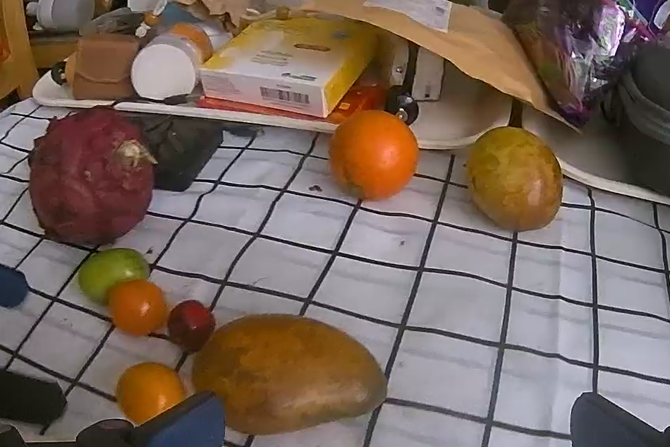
**What depth does the camera see the large mango at, in meters?**
0.191

**Measure the checked cloth located at column 477, row 286 to the large mango located at column 288, row 374, straight line. Use meters.**
0.116

**How long is the large mango from one end to the other, in meters?**
0.075

**Would a 0.03 m slot accommodate the large mango widthwise? (Y/N)**
N.

